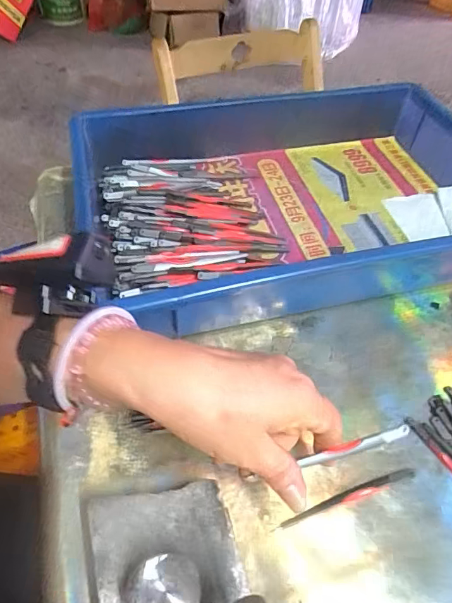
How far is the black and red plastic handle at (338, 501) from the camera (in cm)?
30.5
